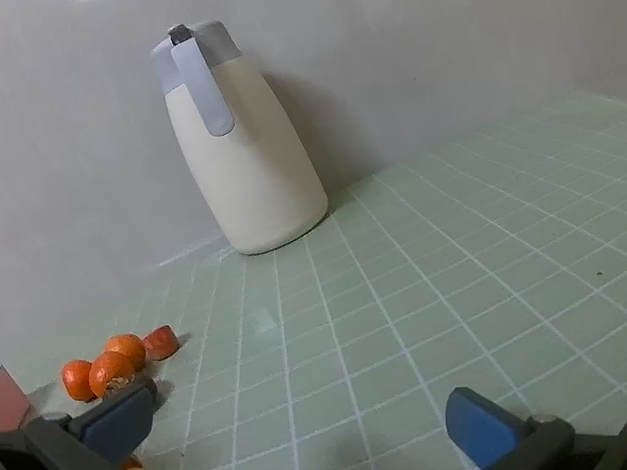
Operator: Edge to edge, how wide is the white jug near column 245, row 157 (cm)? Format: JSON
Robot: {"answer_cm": 12.0}
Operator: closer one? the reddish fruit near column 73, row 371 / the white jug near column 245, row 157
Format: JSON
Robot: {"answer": "reddish fruit"}
